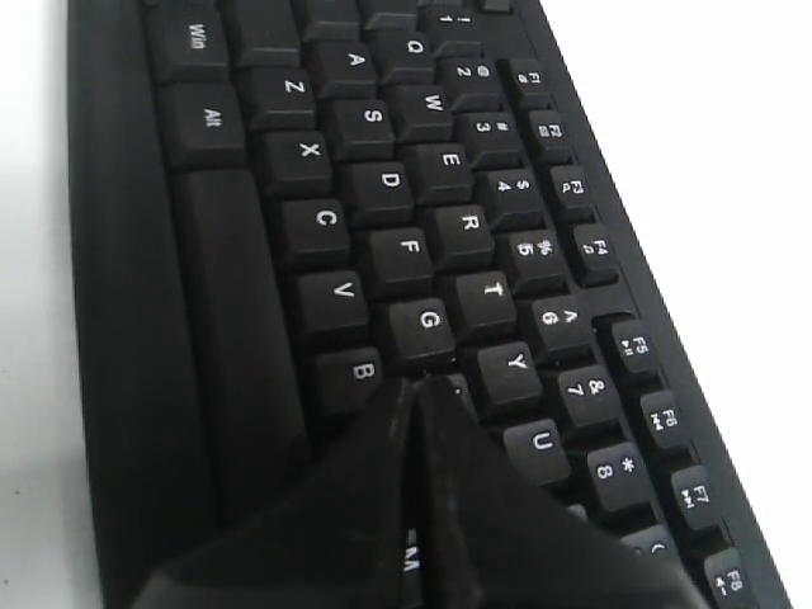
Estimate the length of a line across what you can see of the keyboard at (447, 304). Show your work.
True size ≈ 14.5 cm
Edges: (76, 304), (664, 304)
Size in the image = 664 - 76 = 588 px
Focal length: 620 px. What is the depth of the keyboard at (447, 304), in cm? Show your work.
Depth = focal length * true size / size in the image = 620 * 14.5 / 588 = 15.3 cm
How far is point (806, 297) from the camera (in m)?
0.229
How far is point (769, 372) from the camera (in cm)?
20.8
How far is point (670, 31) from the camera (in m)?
0.261
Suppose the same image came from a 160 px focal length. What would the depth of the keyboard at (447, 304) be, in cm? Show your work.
Depth = focal length * true size / size in the image = 160 * 14.5 / 588 = 3.9 cm
